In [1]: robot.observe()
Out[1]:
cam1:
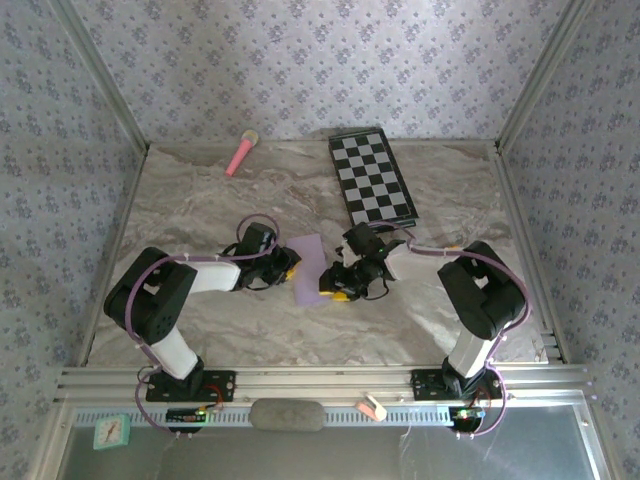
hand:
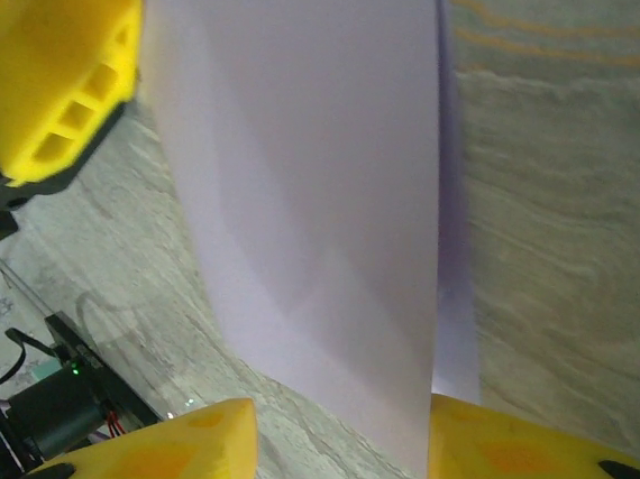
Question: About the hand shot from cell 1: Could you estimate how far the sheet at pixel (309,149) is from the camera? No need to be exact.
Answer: Approx. 4 in

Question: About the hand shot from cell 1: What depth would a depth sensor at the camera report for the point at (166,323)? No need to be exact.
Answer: Approx. 8 in

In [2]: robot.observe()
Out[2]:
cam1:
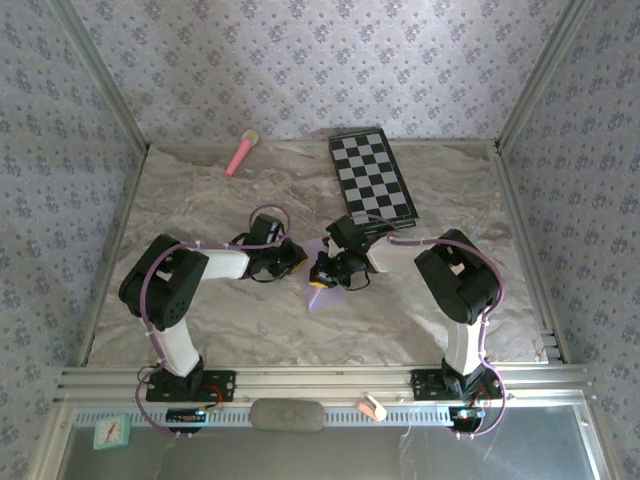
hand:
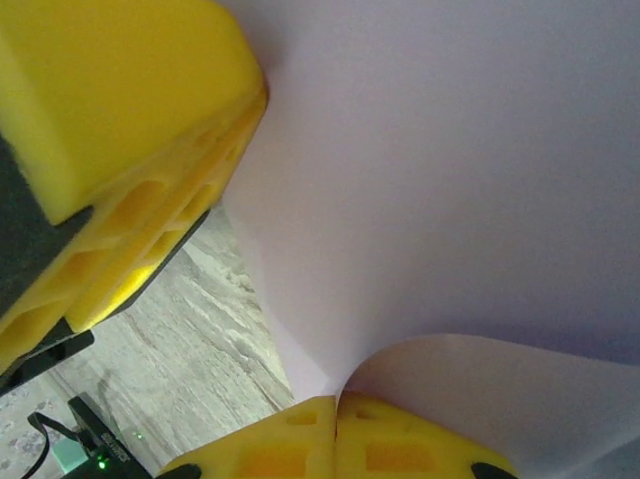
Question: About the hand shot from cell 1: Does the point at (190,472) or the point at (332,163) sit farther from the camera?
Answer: The point at (332,163)

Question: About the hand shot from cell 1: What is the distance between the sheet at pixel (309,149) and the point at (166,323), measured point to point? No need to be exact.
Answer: Approx. 6 in

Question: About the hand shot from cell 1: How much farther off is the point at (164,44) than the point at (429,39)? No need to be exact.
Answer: Approx. 2 in

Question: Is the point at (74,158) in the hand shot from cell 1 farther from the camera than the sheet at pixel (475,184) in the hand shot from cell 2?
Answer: Yes

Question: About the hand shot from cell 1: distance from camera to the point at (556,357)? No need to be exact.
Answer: Approx. 3 in

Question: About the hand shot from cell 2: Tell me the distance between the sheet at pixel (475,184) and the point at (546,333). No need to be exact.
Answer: Approx. 1 in

